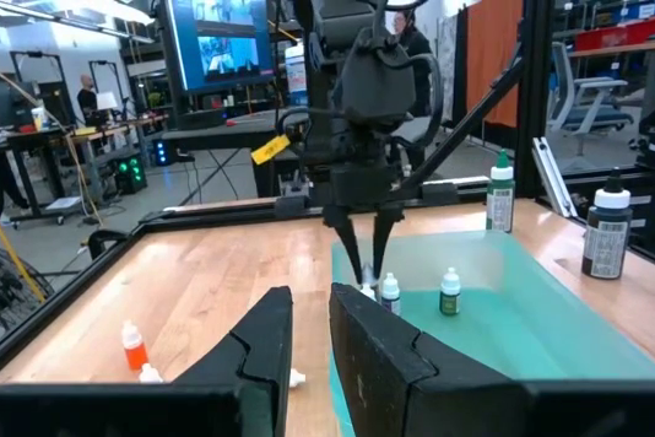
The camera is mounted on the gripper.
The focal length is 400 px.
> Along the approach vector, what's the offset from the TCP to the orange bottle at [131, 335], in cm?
22.9cm
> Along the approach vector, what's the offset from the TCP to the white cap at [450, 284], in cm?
25.7cm
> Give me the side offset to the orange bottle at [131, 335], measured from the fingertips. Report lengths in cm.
14.5cm to the left
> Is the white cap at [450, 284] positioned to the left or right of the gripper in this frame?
right
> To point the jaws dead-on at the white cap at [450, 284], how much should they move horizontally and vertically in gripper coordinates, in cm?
17.0cm to the right and 13.5cm down
